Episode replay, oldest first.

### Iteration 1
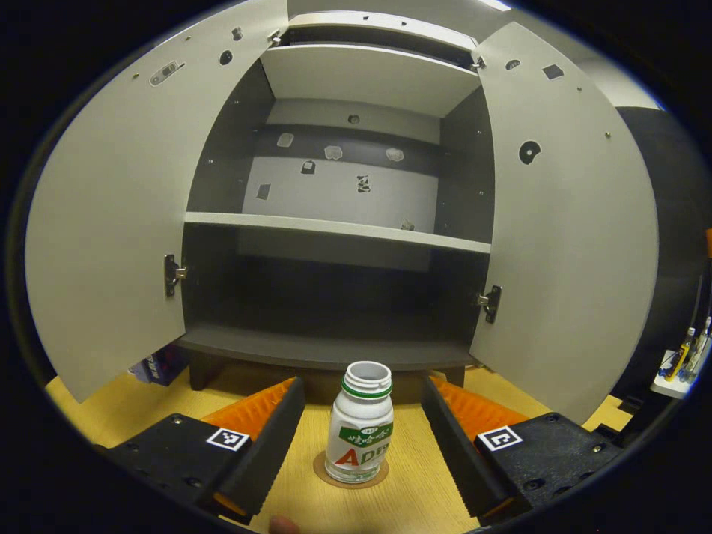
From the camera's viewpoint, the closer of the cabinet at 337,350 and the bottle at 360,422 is the bottle.
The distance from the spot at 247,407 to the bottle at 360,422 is 0.094 meters.

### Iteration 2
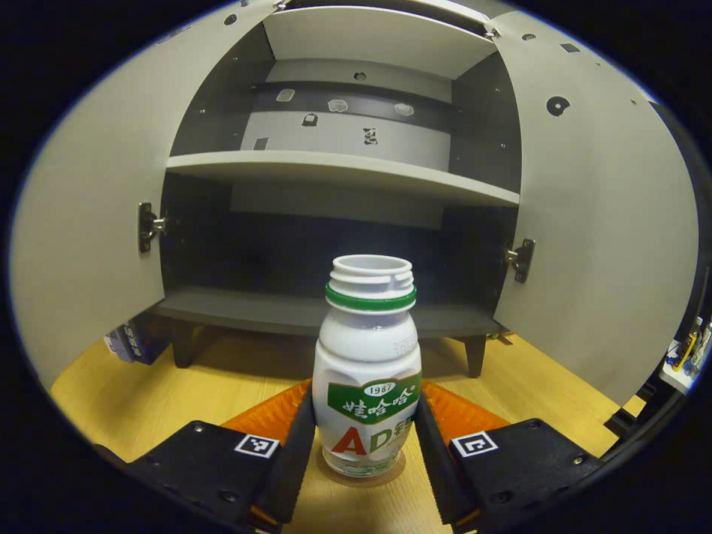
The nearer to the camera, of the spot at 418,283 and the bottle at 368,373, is the bottle at 368,373.
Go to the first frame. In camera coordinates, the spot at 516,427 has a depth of 0.060 meters.
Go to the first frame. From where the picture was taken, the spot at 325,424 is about 0.313 meters away.
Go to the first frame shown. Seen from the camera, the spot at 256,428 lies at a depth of 0.083 meters.
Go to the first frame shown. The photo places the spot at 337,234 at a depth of 0.294 meters.
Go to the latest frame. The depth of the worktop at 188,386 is 0.237 meters.
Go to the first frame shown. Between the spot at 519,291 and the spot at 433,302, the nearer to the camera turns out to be the spot at 519,291.
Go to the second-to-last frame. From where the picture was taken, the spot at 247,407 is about 0.100 meters away.
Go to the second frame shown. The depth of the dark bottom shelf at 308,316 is 0.282 meters.
